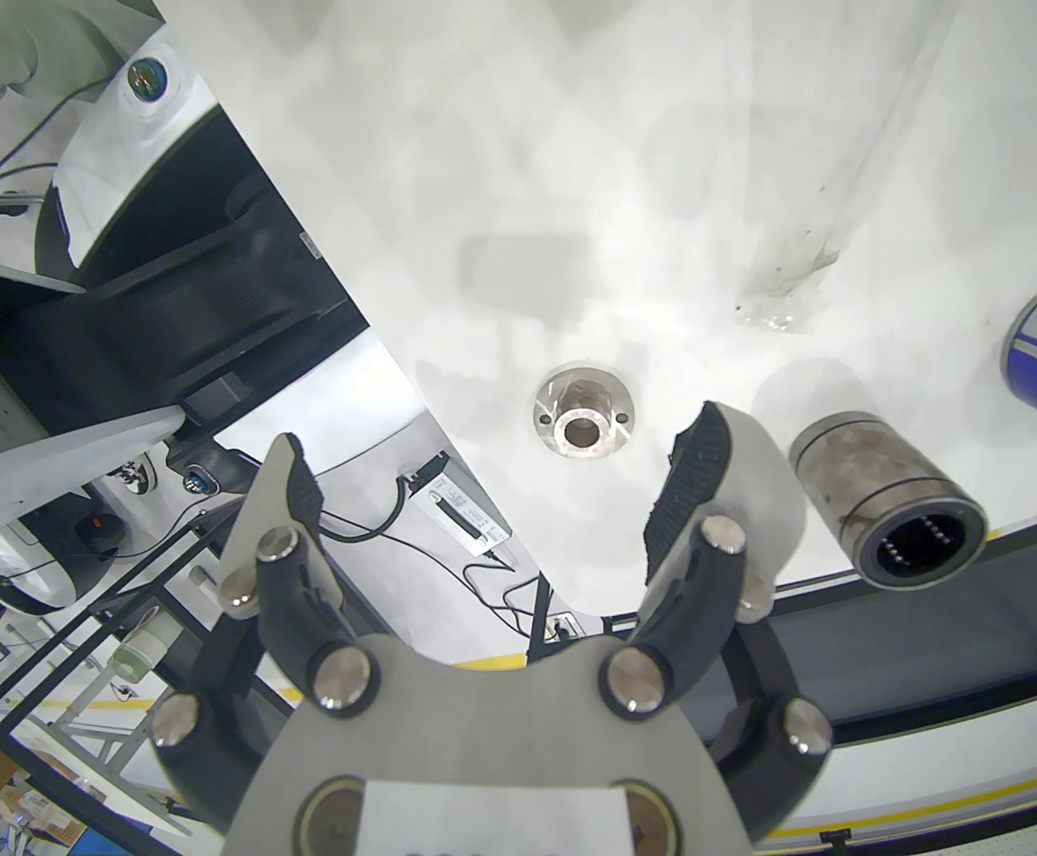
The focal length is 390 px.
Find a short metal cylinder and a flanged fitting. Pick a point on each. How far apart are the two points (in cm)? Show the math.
Short metal cylinder: at (888, 507), depth ~ 13.9 cm
Flanged fitting: at (583, 413), depth ~ 20.2 cm
Offset across the image ~ 11.5 cm
Depth offset = 20.2 - 13.9 = 6.3 cm
Distance = sqrt(offset across the image**2 + depth offset**2) = sqrt(11.5**2 + 6.3**2) = 13.1 cm
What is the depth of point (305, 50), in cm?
17.1
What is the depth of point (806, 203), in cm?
15.4
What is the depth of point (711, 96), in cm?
14.6
